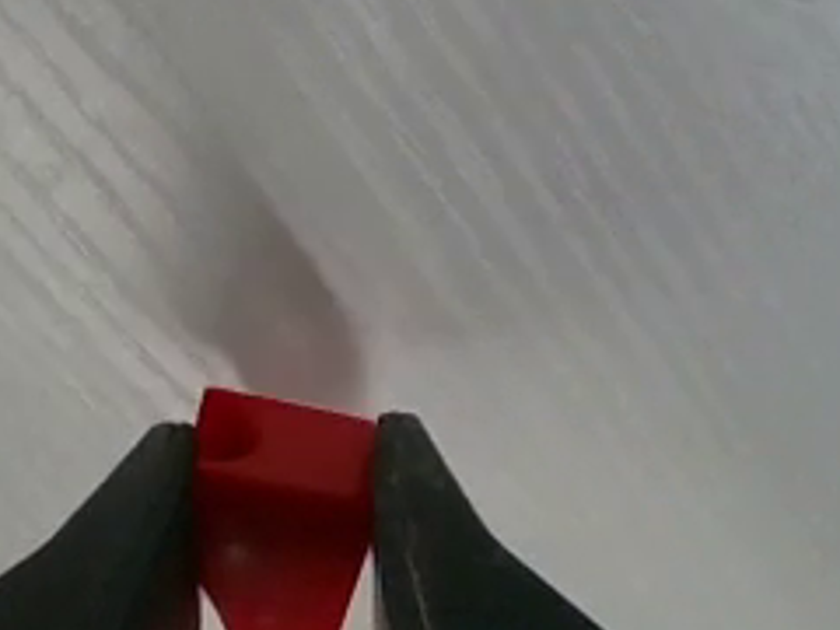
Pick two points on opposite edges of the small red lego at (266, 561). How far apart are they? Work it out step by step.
Real span ≈ 1.2 cm
Endpoints: (201, 559), (362, 564)
Span in pixels = √((362 - 201)² + (564 - 559)²) = 161 px
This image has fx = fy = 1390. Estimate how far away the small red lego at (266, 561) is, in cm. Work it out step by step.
Distance from the camera = focal length · real span / span in pixels = 1390 · 1.2 / 161 = 10.4 cm
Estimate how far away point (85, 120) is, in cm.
15.3
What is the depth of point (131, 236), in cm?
15.9
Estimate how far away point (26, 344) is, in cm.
16.5
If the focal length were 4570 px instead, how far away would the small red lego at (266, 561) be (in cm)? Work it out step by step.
Distance from the camera = focal length · real span / span in pixels = 4570 · 1.2 / 161 = 34.1 cm
